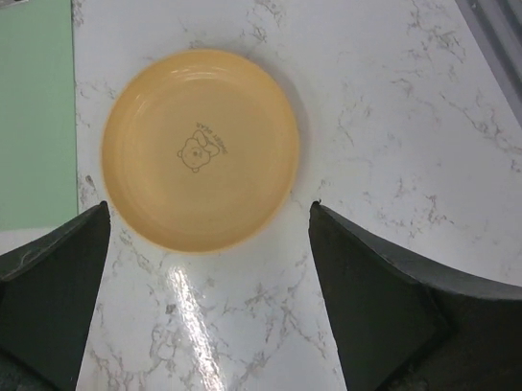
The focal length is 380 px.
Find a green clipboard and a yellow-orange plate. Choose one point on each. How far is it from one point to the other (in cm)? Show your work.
Green clipboard: at (0, 127), depth ≈ 45.0 cm
Yellow-orange plate: at (201, 139), depth ≈ 37.9 cm
Gap across the image ≈ 24.6 cm
Depth gap = 45.0 - 37.9 = 7.1 cm
Total distance = √(gap across the image² + depth gap²) = √(24.6² + 7.1²) = 25.6 cm
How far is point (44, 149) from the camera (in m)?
0.431
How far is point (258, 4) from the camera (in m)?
0.388
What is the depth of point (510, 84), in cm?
32.4
